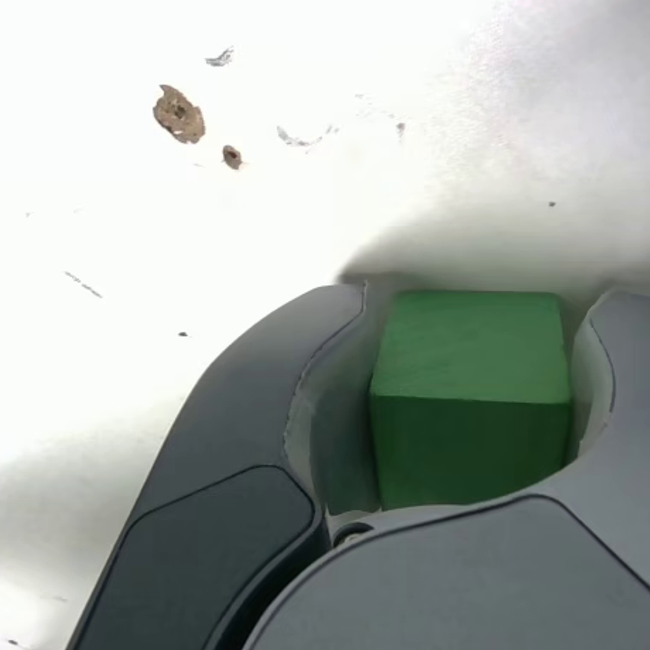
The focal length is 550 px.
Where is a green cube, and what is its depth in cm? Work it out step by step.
Location: (471, 382)
Opposite edges: (370, 402), (570, 390)
Span in pixels = sqrt((570 - 370)^2 + (402 - 390)^2) = 200 px
Actual span: about 3.9 cm
Distance from the camera = focal length * actual span / span in pixels = 550 * 3.9 / 200 = 10.7 cm
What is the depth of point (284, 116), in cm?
12.1
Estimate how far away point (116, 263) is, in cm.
15.5
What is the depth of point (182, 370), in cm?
17.5
